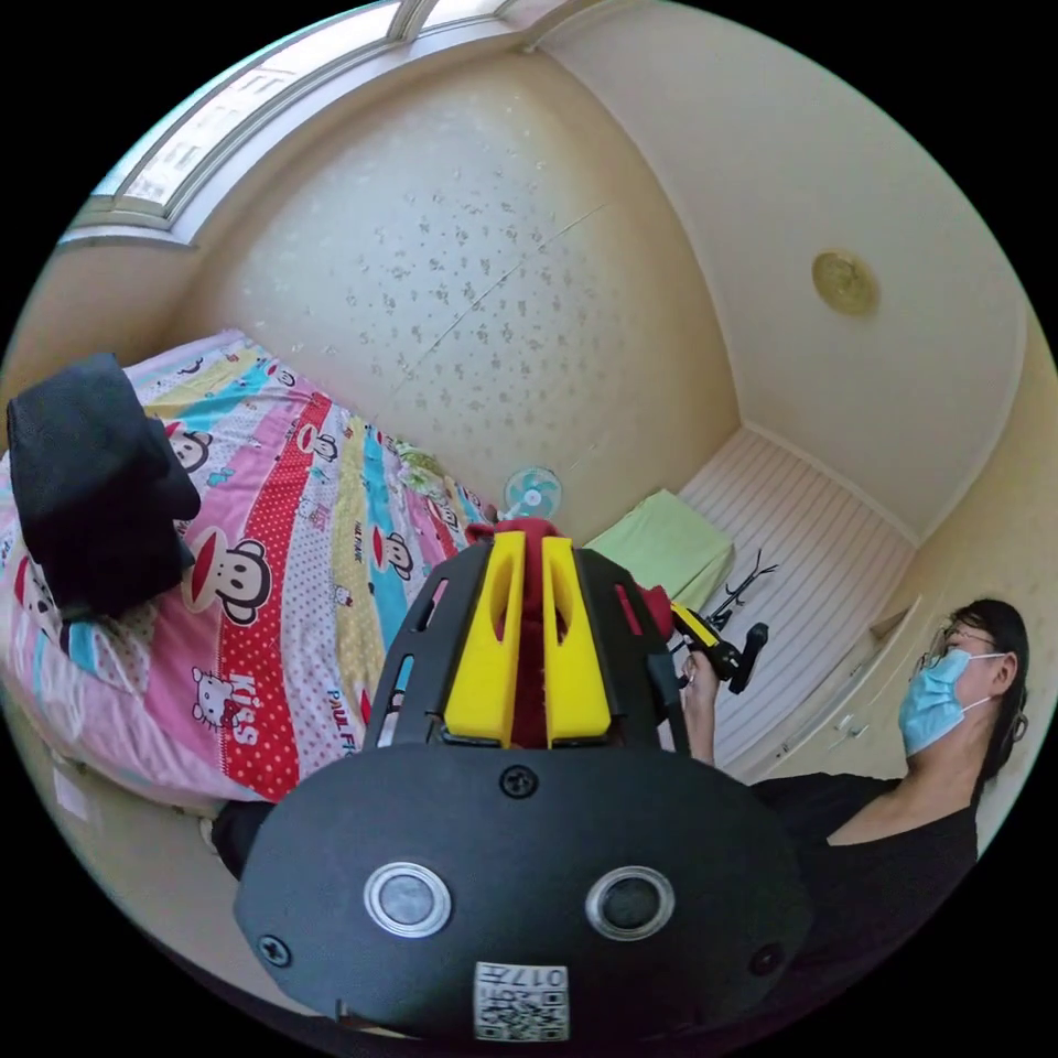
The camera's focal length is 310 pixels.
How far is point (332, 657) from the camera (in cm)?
41.6
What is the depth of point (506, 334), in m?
1.375
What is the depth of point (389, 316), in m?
1.102
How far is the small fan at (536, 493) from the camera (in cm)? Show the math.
Actual size ≈ 33.0 cm
Opposite edges: (504, 493), (561, 493)
Apparent size = 561 − 504 = 57 px
Distance from the camera = focal length × actual size ÷ apparent size = 310 × 33.0 ÷ 57 = 179.5 cm
